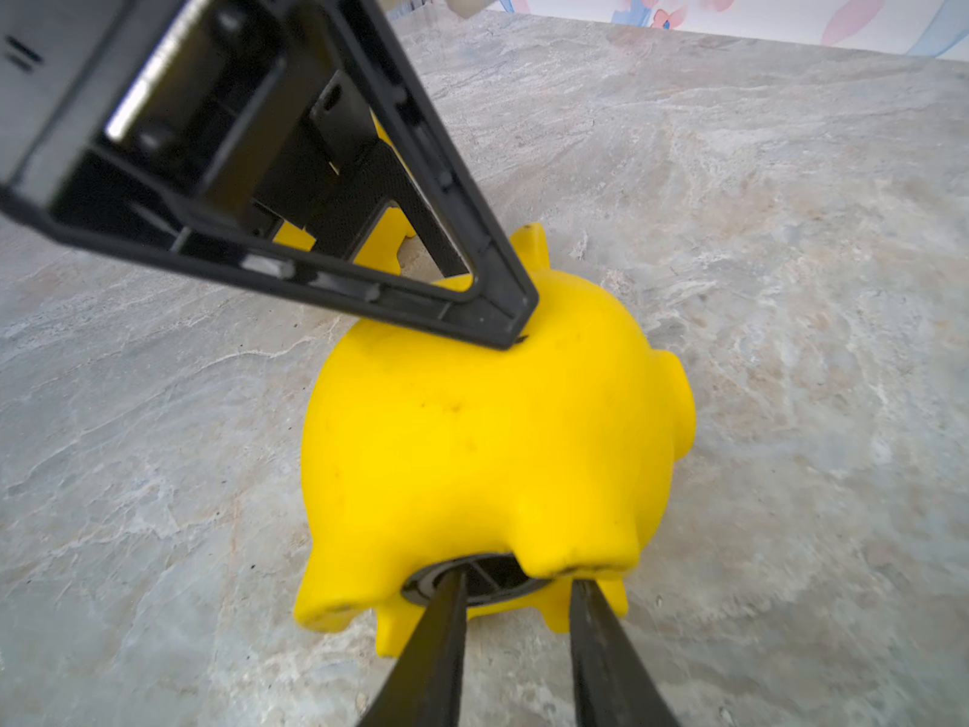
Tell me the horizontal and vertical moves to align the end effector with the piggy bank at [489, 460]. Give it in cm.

Left 0.8 cm, then up 3.1 cm.

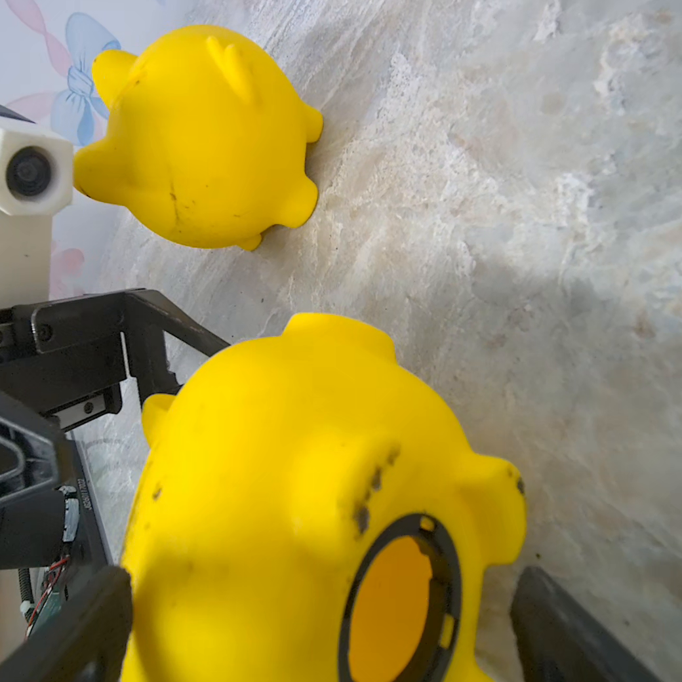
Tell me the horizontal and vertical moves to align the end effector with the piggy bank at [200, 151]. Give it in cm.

Left 6.4 cm, then up 6.9 cm.

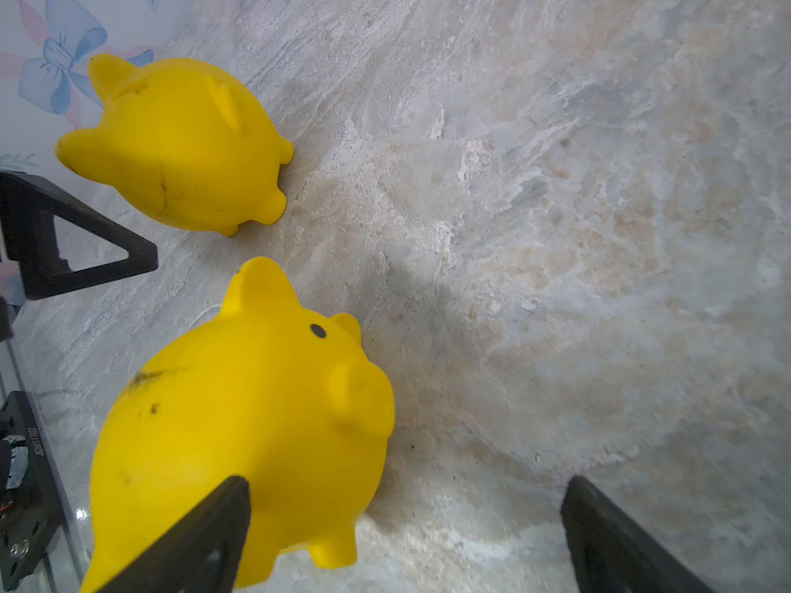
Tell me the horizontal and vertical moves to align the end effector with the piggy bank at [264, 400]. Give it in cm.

Left 4.7 cm, then up 1.4 cm.

